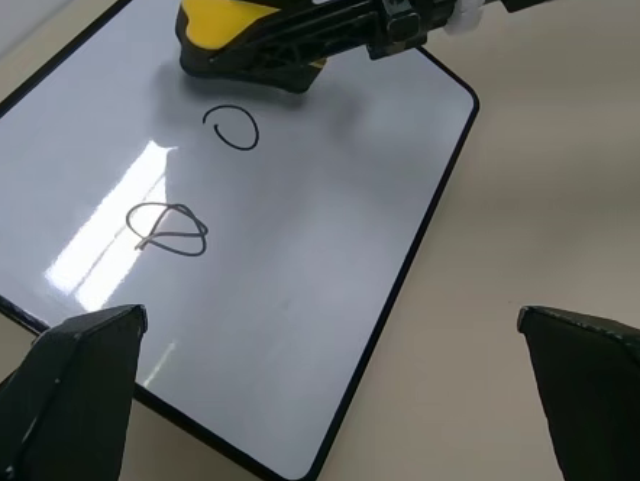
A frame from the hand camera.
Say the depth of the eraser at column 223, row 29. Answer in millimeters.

256 millimeters.

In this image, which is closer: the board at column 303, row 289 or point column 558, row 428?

Point column 558, row 428.

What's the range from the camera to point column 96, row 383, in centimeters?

7.7 centimeters.

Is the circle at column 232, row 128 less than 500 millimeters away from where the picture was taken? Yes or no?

Yes.

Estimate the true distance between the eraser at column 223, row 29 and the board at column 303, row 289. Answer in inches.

4.8 inches.

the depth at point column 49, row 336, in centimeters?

7.6 centimeters.

